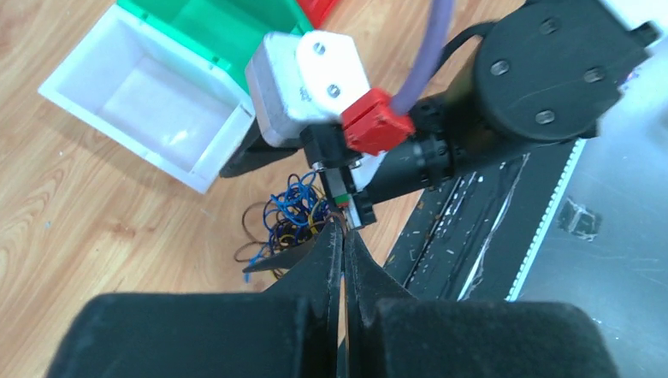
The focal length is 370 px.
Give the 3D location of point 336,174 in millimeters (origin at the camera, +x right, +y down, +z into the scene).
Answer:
(1, -8, 188)

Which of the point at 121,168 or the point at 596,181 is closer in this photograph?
the point at 121,168

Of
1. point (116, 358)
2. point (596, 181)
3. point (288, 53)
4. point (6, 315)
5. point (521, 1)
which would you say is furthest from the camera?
point (521, 1)

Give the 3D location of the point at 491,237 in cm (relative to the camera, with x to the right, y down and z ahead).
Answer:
(20.0, 6.1, 46.3)

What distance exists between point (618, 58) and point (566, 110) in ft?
0.10

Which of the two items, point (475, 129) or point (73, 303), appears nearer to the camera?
point (475, 129)

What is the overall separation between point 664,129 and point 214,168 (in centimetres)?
62.8

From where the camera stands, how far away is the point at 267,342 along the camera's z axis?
0.106 feet

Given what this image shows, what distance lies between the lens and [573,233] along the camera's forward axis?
1.562 ft

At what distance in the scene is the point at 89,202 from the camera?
16.99 inches

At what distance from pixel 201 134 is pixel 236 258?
0.16 metres

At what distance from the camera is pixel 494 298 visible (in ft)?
1.47

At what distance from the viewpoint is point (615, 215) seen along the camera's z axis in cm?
48.7

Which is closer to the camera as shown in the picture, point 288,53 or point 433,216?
point 288,53

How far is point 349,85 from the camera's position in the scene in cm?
15.1

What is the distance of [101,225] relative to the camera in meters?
0.43

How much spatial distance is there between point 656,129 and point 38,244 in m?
0.82

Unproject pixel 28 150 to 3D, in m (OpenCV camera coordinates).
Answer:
(-0.356, -0.044, 0.435)

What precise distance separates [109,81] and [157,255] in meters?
0.21

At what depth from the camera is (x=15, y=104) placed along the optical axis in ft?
1.45

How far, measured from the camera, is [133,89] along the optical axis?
45.7 cm

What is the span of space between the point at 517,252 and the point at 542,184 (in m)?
0.10

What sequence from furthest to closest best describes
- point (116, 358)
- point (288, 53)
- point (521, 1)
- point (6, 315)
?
point (521, 1), point (6, 315), point (288, 53), point (116, 358)
